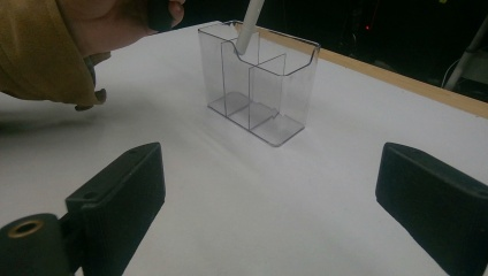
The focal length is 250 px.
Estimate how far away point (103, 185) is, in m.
0.07
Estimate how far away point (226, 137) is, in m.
0.29
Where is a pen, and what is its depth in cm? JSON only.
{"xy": [250, 23], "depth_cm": 22.8}
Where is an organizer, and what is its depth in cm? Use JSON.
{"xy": [271, 86], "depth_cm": 23.6}
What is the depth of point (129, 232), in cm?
7.1
